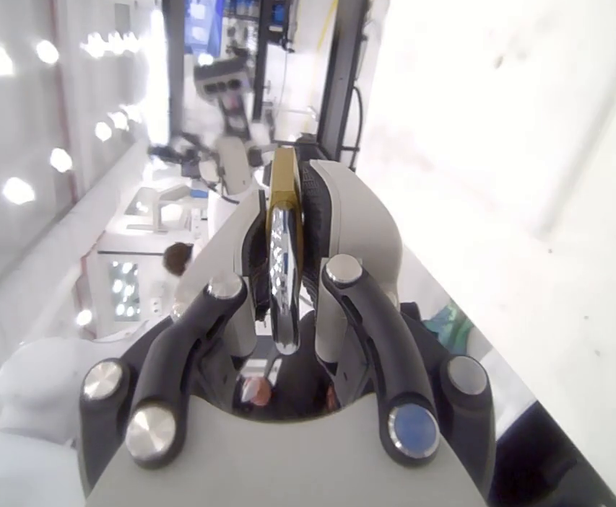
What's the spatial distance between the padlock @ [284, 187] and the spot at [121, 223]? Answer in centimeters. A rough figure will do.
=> 579 cm.
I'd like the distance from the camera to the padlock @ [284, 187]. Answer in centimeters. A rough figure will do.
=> 11 cm.
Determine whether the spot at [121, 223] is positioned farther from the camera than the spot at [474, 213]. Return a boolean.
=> True
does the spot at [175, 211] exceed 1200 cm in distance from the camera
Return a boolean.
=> False
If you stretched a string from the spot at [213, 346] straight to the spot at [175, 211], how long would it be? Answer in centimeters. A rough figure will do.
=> 553 cm.
